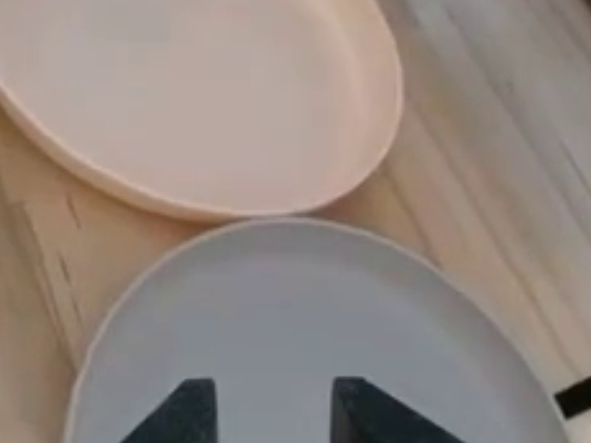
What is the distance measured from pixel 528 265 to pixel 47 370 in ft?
0.719

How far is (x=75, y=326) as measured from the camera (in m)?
0.262

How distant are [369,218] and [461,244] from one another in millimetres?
45

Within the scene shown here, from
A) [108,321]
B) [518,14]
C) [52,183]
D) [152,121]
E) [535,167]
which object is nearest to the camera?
[108,321]

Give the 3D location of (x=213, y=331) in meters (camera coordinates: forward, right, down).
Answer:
(0.284, -0.029, 0.038)

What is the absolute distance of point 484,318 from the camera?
336mm

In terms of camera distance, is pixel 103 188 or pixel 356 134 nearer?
pixel 103 188

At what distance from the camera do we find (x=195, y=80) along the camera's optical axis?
34.0cm

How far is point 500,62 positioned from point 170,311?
0.808 feet

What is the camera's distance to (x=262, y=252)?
30.6 cm

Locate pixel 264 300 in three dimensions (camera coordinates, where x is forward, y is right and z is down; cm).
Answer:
(29.9, -1.2, 2.9)

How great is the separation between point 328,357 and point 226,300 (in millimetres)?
43

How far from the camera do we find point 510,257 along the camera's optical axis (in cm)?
37.2

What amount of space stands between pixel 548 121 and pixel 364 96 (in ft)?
0.364

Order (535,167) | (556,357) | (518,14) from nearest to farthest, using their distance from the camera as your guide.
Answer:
(556,357)
(535,167)
(518,14)

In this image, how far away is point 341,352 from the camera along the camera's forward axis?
0.304m

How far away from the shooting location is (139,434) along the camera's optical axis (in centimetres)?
8.6

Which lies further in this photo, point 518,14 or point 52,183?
point 518,14

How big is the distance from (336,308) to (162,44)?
0.129 m

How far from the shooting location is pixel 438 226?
0.362 meters

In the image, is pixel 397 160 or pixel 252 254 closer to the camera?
pixel 252 254

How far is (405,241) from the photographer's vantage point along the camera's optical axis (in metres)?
0.350

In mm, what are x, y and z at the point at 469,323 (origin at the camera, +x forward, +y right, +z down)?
(337, 68, 41)
